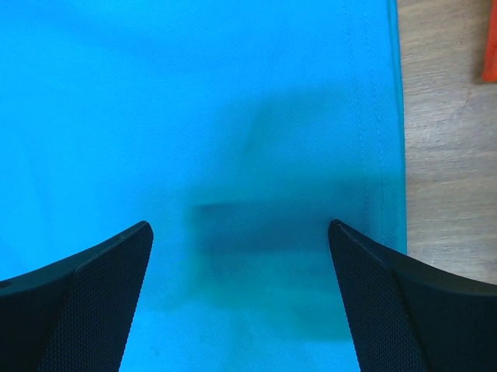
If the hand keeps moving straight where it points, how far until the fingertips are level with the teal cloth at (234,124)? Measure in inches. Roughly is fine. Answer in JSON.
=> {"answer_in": 2}
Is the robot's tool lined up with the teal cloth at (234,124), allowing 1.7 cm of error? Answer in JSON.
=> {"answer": false}
